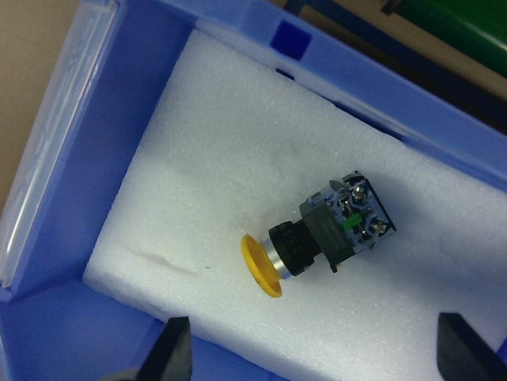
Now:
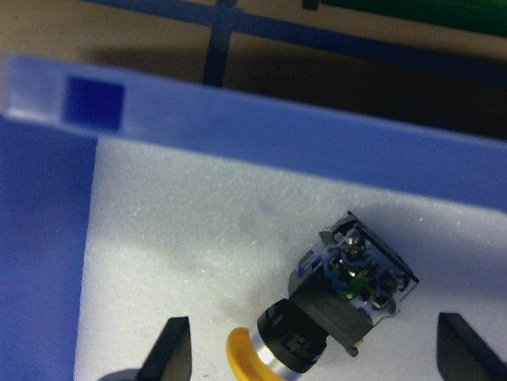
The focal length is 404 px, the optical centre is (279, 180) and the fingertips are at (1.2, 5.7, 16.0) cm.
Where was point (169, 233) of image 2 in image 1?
[214, 148]
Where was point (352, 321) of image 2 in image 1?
[342, 246]
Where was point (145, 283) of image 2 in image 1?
[182, 182]
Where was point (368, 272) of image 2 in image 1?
[363, 215]
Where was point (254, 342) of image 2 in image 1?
[265, 244]
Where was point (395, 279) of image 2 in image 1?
[380, 225]
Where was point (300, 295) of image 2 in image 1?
[311, 217]
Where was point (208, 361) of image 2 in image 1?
[212, 256]
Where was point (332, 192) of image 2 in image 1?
[347, 153]
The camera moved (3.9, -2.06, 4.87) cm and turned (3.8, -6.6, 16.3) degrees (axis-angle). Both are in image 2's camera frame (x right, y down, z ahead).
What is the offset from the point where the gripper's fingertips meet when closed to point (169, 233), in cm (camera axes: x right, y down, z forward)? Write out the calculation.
Match in image 1: (214, 148)
Lens distortion: small
Without the rotation = (214, 148) rotated by (-3.8, 6.6, -16.3) degrees = (258, 187)
Disparity in x = 258 - 169 = 89 px
Pixels from centre = 258 - 279 = -21 px
Depth = (focal length * move right - pixels from centre * move ahead) / disparity = (404 * 3.9 - (-21) * 4.87) / 89 = (1575.6 - (-102.27)) / 89 = 1677.87 / 89 = 18.9 cm
Right of the camera = (x - centre x) * depth / focal length = (169 - 279) * 18.9 / 404 = -5.1 cm
Down from the camera = (y - centre y) * depth / focal length = (233 - 180) * 18.9 / 404 = 2.5 cm
From the fingertips = (right, down, depth) - fingertips = (-5.1, 2.5, 18.9) - (1.2, 5.7, 16.0) = (-6.3, -3.2, 2.9) cm
Between the fingers? no
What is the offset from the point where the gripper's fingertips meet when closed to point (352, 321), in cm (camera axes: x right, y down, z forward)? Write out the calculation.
Match in image 1: (342, 246)
Lens distortion: small
Without the rotation = (342, 246) rotated by (-3.8, 6.6, -16.3) degrees = (412, 248)
Disparity in y = 248 - 321 = -73 px
Pixels from centre = 248 - 180 = 68 px
Depth = (focal length * move down - pixels from centre * move ahead) / disparity = (404 * (-2.06) - 68 * 4.87) / (-73) = (-832.24 - 331.16) / (-73) = -1163.4 / (-73) = 15.9 cm
Right of the camera = (x - centre x) * depth / focal length = (352 - 279) * 15.9 / 404 = 2.9 cm
Down from the camera = (y - centre y) * depth / focal length = (321 - 180) * 15.9 / 404 = 5.5 cm
From the fingertips = (right, down, depth) - fingertips = (2.9, 5.5, 15.9) - (1.2, 5.7, 16.0) = (1.7, -0.2, -0.1) cm
Between the fingers? yes
